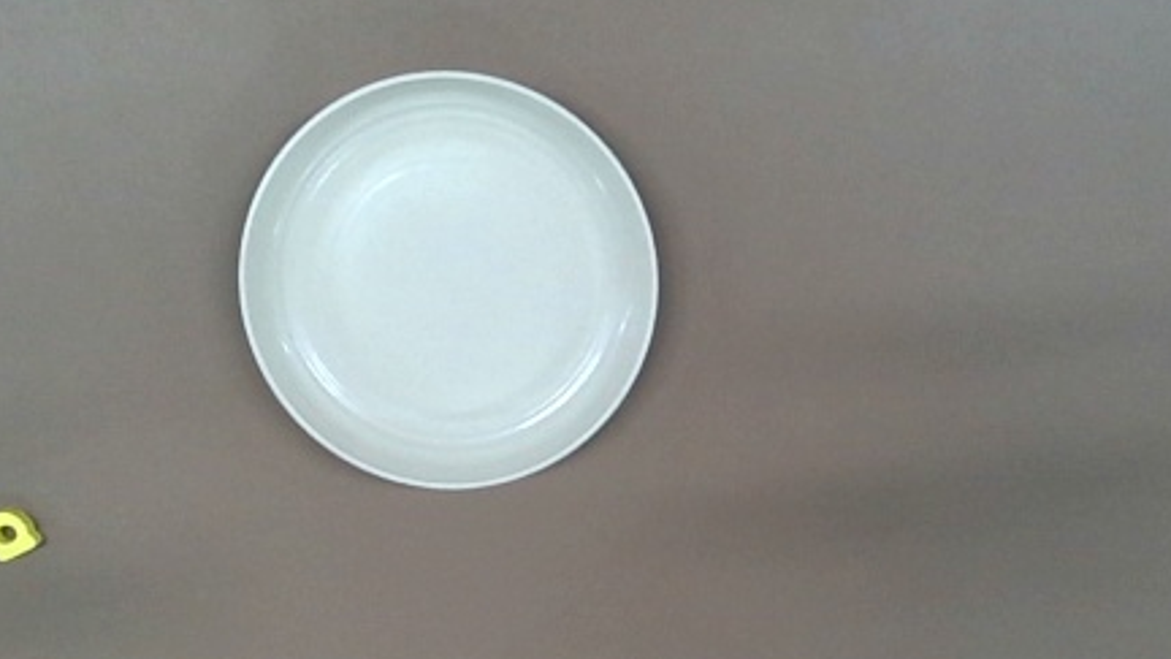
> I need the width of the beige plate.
0.199 metres
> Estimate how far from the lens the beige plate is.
0.517 metres
